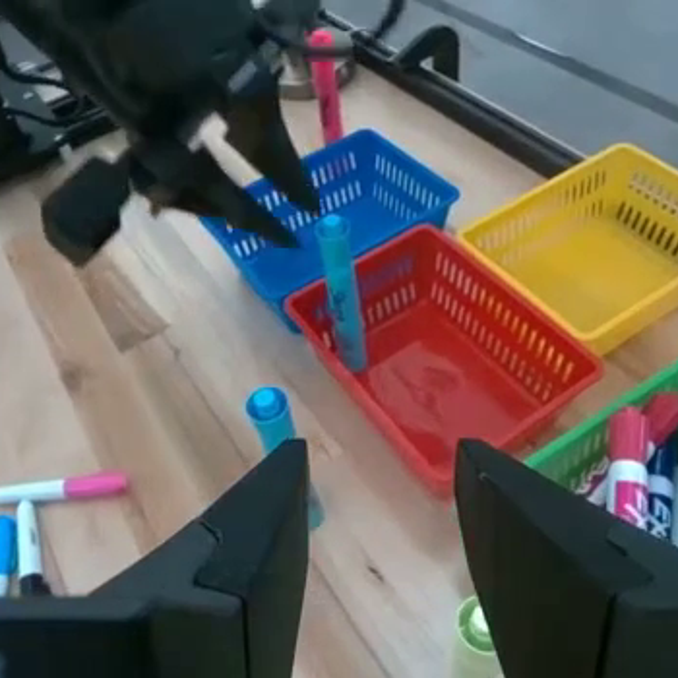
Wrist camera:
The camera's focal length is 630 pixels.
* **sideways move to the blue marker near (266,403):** 34 mm left.
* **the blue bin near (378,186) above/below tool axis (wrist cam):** 3 mm up.
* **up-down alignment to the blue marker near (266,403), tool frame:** 56 mm down.
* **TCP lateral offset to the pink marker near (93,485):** 147 mm left.
